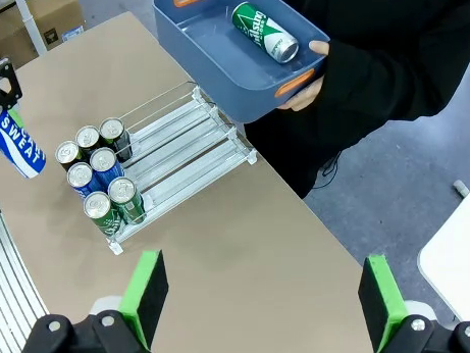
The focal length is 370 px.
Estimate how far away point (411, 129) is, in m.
2.073
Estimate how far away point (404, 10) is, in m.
0.561
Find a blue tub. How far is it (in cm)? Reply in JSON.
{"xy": [215, 68], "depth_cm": 54.6}
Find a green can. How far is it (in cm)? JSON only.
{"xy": [254, 23], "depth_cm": 63.7}
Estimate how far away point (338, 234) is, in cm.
173.1
